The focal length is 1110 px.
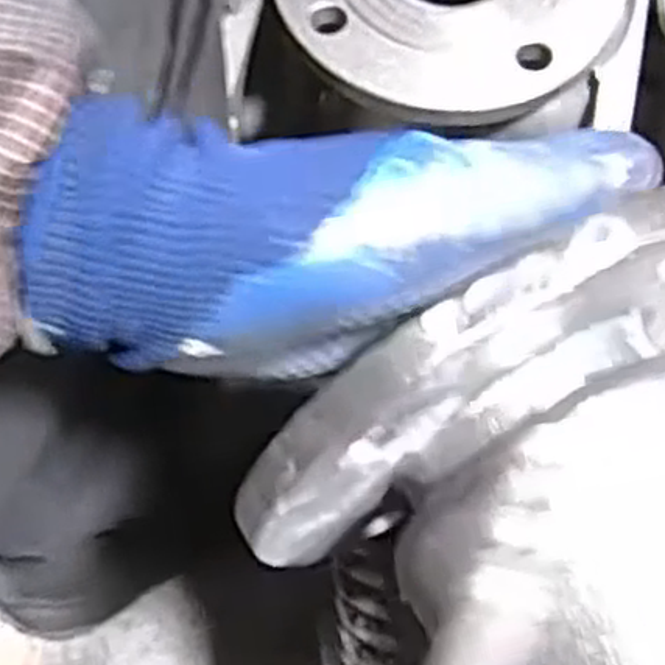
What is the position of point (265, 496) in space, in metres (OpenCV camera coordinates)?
(-0.017, 0.043, 0.298)

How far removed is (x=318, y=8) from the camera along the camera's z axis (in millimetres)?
548

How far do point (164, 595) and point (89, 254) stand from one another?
0.43m

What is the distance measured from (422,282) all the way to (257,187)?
0.143ft

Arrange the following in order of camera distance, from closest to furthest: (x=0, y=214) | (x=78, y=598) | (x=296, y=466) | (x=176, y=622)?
(x=0, y=214) < (x=296, y=466) < (x=78, y=598) < (x=176, y=622)

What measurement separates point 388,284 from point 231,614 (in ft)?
1.42

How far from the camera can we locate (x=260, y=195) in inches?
10.00

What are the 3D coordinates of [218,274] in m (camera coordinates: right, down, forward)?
(-0.025, -0.013, 0.249)

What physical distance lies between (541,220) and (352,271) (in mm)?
49

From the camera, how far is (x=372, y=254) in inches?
9.88

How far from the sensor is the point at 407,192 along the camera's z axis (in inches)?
10.00

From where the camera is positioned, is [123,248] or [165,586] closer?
[123,248]

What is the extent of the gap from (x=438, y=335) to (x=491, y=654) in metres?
0.09

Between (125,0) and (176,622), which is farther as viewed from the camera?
(176,622)

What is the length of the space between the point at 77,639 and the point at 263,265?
0.45 metres

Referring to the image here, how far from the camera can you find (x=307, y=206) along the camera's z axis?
25.1cm

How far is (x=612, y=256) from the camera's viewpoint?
27.3 cm

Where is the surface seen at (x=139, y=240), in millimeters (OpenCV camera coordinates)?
(-42, -20, 249)

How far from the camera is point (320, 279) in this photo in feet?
0.82

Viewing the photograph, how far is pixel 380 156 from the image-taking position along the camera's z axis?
0.842 feet

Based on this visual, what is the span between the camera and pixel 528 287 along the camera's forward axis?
270 mm

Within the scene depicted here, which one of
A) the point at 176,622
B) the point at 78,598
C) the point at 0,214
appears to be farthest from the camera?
the point at 176,622

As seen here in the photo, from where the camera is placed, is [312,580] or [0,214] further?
[312,580]
